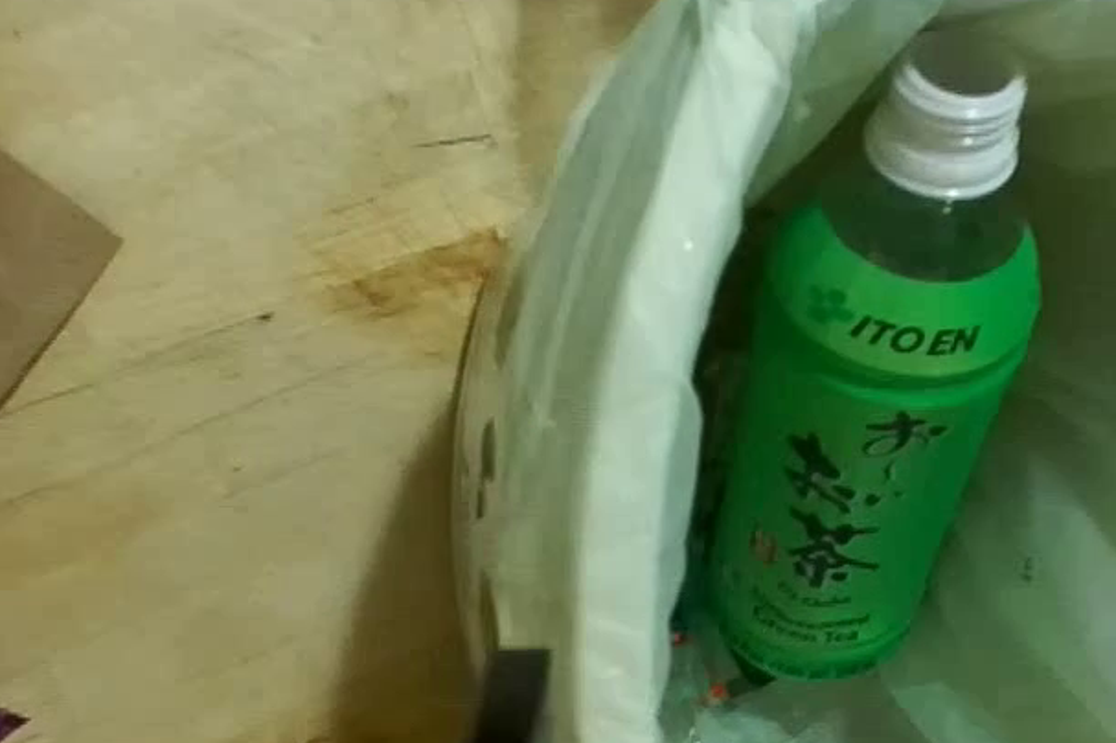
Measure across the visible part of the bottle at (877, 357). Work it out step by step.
Physical size ≈ 5.8 cm
Edge pixels: (754, 327), (1003, 389)
Size in the image = √((1003 - 754)² + (389 - 327)²) = 257 px
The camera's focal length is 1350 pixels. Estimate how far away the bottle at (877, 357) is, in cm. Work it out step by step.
Depth = focal length · physical size / size in the image = 1350 · 5.8 / 257 = 30.5 cm
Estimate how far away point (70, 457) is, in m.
0.390
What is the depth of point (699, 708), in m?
0.423
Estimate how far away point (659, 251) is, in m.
0.236
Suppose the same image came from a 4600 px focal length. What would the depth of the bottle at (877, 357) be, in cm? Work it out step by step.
Depth = focal length · physical size / size in the image = 4600 · 5.8 / 257 = 103.8 cm
